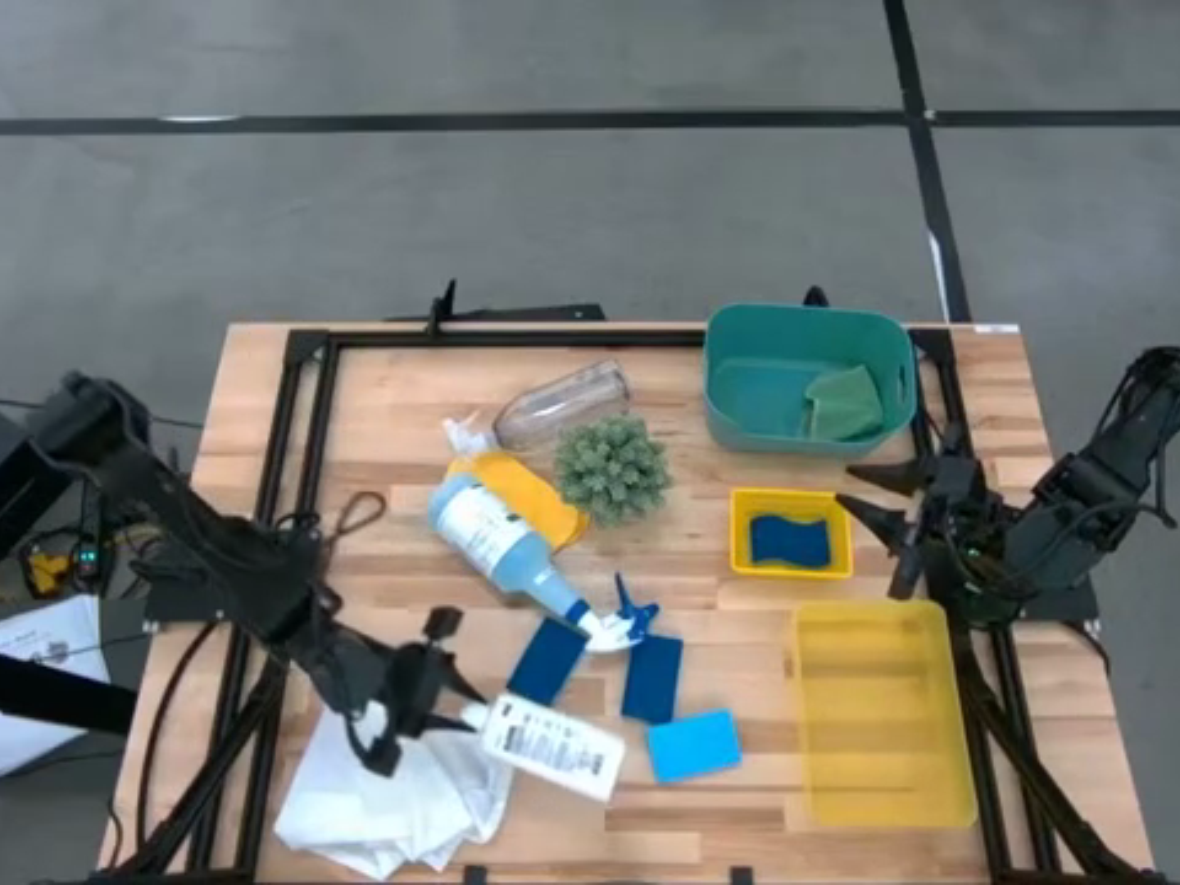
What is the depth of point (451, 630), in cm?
83.1
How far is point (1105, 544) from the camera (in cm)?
66.9
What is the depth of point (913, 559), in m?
0.71
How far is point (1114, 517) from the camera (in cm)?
68.4
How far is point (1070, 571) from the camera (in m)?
0.63
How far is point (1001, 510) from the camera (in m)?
0.72
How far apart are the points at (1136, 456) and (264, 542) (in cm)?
90.4
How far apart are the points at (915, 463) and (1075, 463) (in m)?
0.14
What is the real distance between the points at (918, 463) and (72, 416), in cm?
78.9
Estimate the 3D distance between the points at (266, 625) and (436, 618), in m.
0.17
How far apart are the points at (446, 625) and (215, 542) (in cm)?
24.2
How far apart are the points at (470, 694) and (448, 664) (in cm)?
4.7
